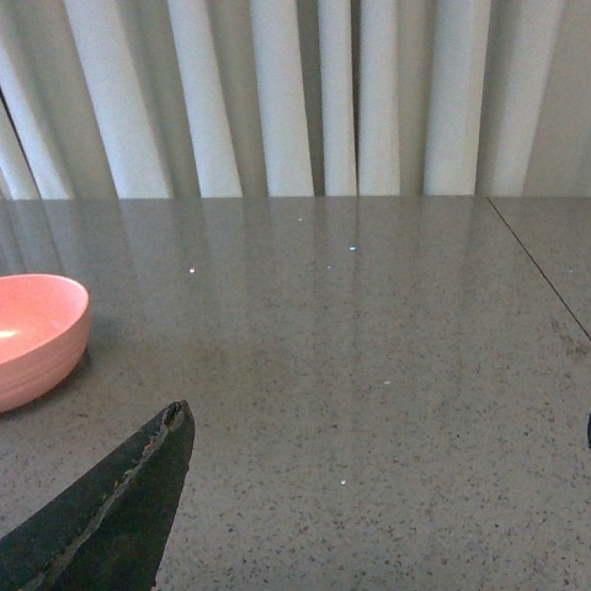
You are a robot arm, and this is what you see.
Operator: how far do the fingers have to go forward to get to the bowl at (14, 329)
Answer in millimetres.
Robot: 249 millimetres
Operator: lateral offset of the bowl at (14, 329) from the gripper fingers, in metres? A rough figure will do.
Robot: 0.27 metres to the left
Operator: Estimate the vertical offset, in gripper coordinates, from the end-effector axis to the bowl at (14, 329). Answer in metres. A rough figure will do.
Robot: 0.14 metres down
